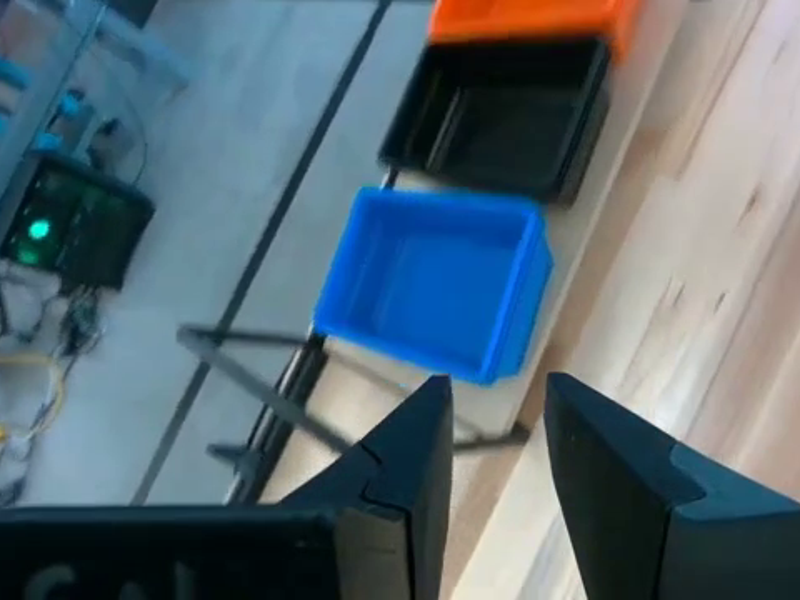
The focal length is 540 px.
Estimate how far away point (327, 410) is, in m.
0.529
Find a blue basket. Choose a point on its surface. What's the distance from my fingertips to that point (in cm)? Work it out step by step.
Where the fingertips would meet: pixel (497, 399), depth ≈ 11.0 cm
Blue basket: pixel (434, 300), depth ≈ 42.8 cm
Ahead = object depth − fingertip depth = 42.8 − 11.0 = 31.8 cm
Right of the fingertips ≈ -2.0 cm
Down from the fingertips ≈ -2.2 cm
Total distance = √(ahead² + right² + down²) = √(31.8² + (-2.0)² + (-2.2)²) = 31.9 cm
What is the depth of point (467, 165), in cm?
45.0
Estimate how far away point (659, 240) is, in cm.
40.8
